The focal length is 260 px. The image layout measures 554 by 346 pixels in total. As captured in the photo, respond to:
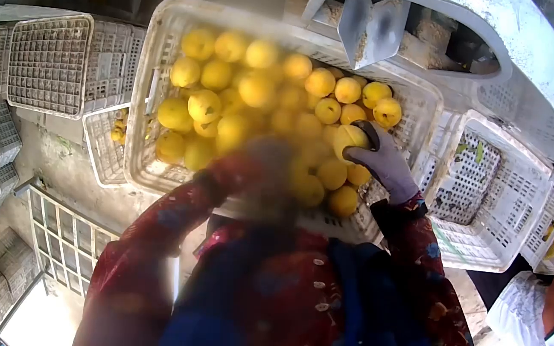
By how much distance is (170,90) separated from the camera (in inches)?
20.32

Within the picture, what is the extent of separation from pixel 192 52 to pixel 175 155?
0.230 meters

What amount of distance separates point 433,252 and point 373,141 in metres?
0.211

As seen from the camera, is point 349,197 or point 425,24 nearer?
point 425,24

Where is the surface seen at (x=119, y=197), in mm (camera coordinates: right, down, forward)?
(-1145, 184, 1666)

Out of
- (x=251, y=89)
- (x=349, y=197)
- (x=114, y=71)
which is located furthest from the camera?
(x=114, y=71)

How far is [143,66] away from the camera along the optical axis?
37.0 centimetres

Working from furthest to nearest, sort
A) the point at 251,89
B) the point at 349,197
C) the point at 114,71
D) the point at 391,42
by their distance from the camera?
the point at 114,71, the point at 349,197, the point at 251,89, the point at 391,42

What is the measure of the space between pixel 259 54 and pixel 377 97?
27.9 cm

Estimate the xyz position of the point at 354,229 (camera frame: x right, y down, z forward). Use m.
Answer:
(0.172, 0.126, 0.558)

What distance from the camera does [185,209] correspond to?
0.346 m

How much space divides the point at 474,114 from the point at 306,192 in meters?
0.400

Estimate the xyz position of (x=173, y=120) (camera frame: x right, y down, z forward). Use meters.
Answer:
(-0.210, -0.105, 0.495)

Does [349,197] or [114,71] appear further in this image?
[114,71]

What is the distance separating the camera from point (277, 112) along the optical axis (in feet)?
1.869

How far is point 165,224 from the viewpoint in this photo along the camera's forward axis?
0.324 metres

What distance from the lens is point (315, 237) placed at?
0.432 metres

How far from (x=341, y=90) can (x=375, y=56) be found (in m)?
0.279

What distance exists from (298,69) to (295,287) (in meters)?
0.447

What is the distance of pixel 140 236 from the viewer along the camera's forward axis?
0.302m

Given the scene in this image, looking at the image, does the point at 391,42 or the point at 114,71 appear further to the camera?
the point at 114,71

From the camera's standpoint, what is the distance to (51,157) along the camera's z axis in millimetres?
1541

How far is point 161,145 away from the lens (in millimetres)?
524
